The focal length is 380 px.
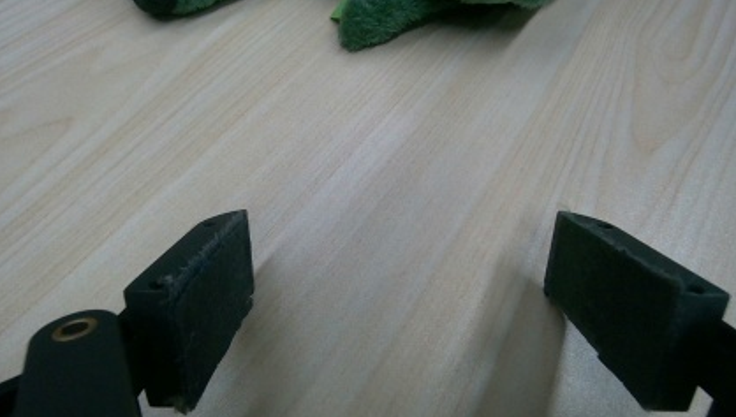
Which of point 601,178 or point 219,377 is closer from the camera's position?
point 219,377

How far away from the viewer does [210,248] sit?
71 millimetres

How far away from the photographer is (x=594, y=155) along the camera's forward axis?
4.93 inches

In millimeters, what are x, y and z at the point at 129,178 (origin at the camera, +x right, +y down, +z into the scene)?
(-75, -9, 120)

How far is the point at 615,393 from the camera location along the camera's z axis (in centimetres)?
9.2

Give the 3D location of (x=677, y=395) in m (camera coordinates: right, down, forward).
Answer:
(0.050, 0.030, 0.061)

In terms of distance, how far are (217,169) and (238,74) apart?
0.140 ft

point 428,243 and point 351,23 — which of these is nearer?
point 428,243

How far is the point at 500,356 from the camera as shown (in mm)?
96

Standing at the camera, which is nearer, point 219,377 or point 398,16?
point 219,377

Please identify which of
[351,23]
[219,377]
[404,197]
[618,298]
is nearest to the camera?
[618,298]

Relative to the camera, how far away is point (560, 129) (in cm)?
13.0

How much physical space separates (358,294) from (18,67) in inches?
6.11

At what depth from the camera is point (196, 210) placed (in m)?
0.12

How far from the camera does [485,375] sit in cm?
9.4

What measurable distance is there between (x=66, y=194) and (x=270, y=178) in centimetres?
6.3

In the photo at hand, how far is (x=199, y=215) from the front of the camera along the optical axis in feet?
0.37

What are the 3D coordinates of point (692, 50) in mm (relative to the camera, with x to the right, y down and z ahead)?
(127, -62, 150)

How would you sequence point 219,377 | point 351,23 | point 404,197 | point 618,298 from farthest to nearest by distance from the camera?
point 351,23, point 404,197, point 219,377, point 618,298

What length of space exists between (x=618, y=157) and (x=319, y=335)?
110 mm

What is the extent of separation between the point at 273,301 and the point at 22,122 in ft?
0.37

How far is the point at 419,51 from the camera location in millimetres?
148

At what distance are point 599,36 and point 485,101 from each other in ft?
0.20
